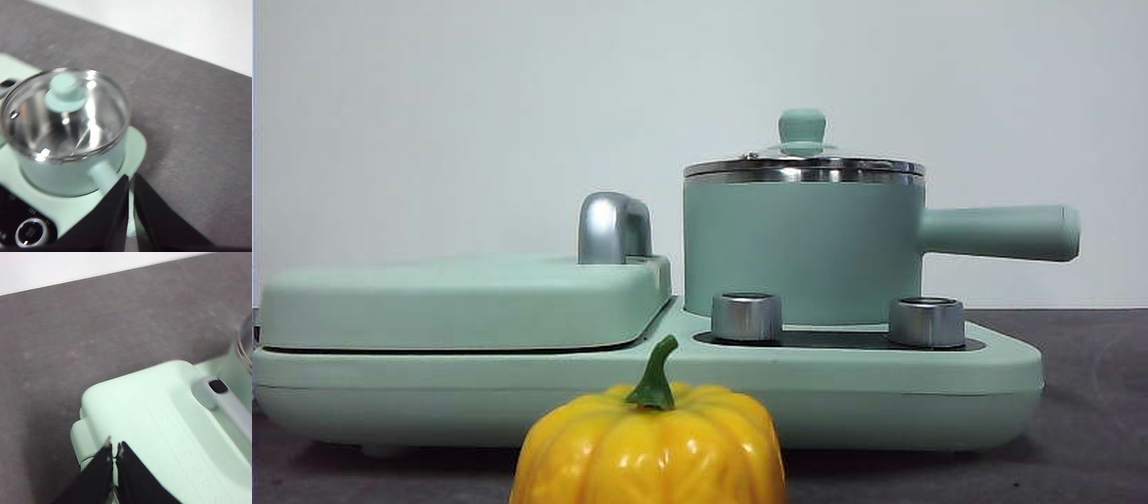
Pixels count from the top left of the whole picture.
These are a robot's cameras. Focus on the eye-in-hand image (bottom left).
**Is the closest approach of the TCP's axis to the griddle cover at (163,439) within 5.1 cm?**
no

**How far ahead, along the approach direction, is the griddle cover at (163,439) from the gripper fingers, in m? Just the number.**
0.184

